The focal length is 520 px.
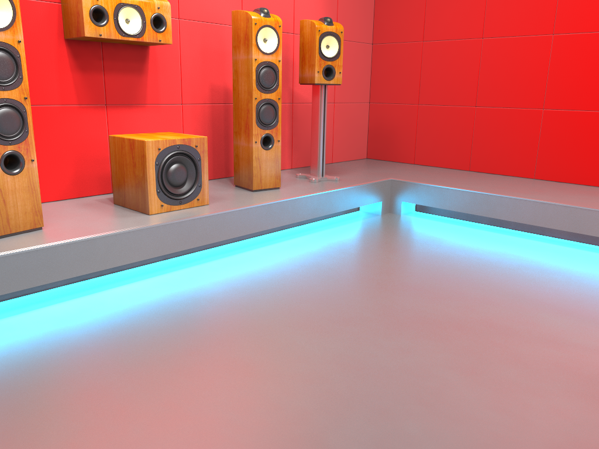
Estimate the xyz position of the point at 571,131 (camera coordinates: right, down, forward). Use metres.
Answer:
(1.87, -0.64, 3.58)

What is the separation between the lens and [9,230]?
82.8 inches

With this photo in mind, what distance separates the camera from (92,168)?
9.48ft

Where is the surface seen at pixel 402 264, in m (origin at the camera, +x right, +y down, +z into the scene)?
(0.53, 0.20, 2.64)

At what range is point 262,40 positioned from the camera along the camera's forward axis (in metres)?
2.97

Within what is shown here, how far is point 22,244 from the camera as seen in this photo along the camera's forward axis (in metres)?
2.02

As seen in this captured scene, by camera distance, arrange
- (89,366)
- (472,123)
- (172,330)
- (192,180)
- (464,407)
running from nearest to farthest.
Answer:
(464,407), (89,366), (172,330), (192,180), (472,123)

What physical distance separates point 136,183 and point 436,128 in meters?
2.65

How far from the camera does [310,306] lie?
2104 mm

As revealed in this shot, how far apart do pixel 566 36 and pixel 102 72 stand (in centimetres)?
298

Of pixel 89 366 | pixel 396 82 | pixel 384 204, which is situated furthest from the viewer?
pixel 396 82

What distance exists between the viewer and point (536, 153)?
3.76 m

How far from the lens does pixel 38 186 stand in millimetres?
2182

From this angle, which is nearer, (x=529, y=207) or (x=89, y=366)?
(x=89, y=366)

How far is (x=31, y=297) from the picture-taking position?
2139mm

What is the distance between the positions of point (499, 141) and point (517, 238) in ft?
3.50

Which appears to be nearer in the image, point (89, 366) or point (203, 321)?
point (89, 366)

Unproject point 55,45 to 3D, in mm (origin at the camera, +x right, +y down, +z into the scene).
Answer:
(-1237, -908, 2628)

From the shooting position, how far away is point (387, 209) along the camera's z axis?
373cm

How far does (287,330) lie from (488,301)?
893 millimetres

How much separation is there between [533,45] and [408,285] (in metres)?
2.31

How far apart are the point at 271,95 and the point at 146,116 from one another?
751 mm

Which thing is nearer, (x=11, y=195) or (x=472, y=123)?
(x=11, y=195)
